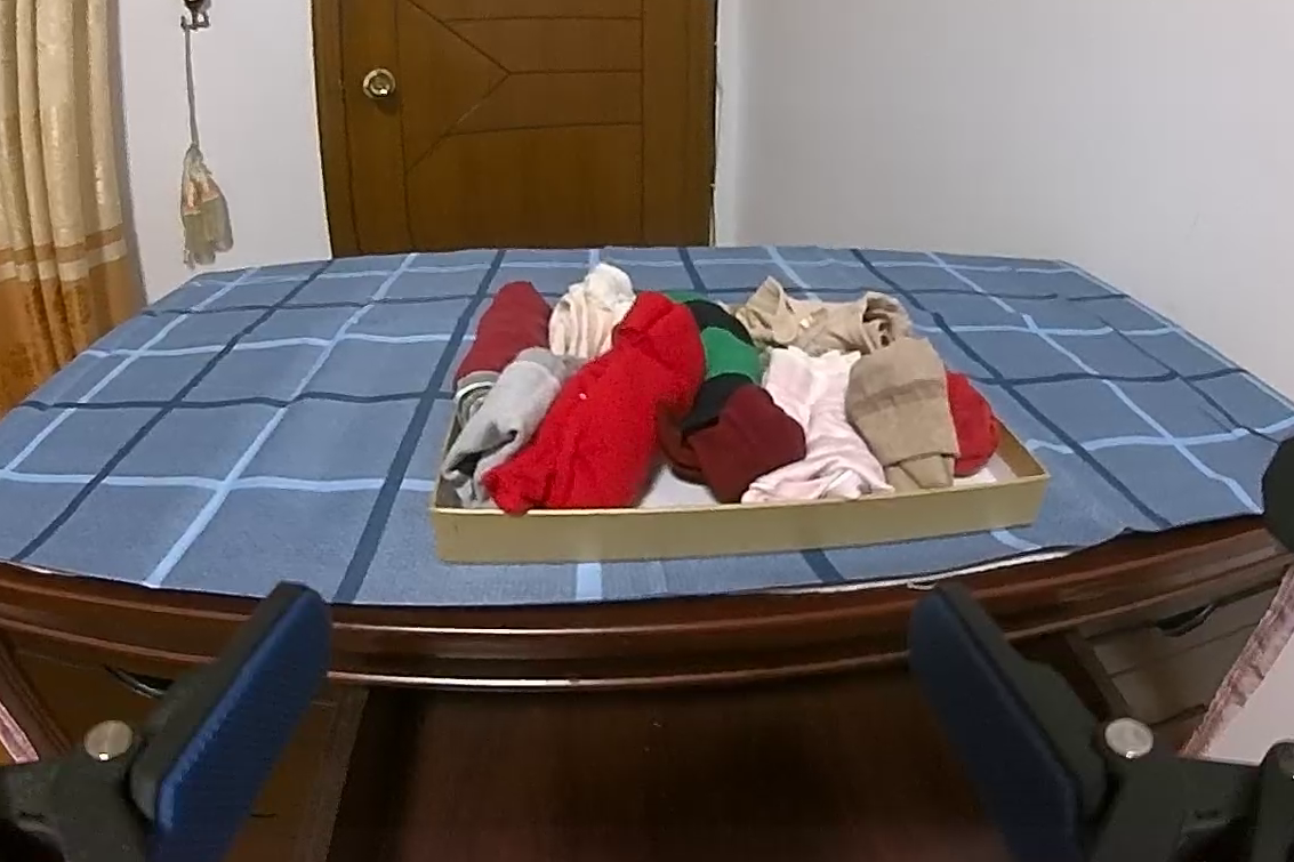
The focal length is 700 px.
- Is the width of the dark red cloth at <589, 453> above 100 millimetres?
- No
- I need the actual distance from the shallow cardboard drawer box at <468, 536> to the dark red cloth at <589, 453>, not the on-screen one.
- That's roughly 66 millimetres.
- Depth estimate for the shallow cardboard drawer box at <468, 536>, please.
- Close to 301 millimetres.
